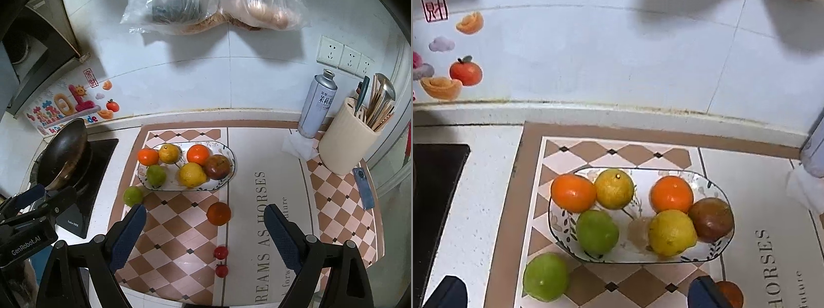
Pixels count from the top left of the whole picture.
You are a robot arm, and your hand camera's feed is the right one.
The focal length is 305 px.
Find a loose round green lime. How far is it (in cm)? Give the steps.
Location: (547, 277)
Edge pixels: (546, 252), (546, 302)
Apparent size = 302 - 252 = 50 px
Physical size ≈ 6.3 cm
Distance = focal length * physical size / apparent size = 305 * 6.3 / 50 = 38.4 cm
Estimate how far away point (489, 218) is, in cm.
45.2
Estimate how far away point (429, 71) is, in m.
0.482
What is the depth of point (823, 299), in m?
0.359
